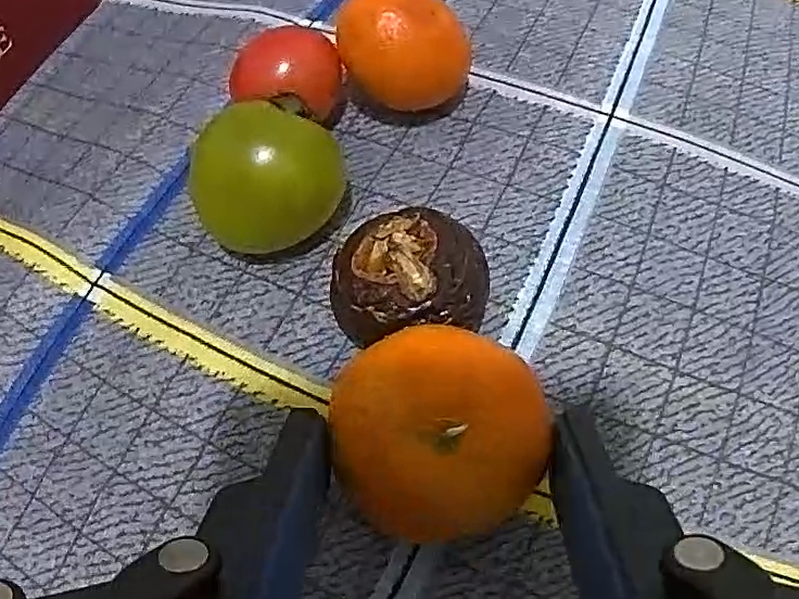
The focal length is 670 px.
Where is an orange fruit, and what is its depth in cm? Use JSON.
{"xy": [438, 419], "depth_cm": 10.4}
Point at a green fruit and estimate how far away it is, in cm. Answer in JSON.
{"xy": [263, 169], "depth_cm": 14.1}
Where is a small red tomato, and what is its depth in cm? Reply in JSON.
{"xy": [287, 61], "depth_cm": 16.5}
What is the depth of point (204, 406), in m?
0.141
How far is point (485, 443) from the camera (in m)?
0.104
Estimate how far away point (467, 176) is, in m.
0.176
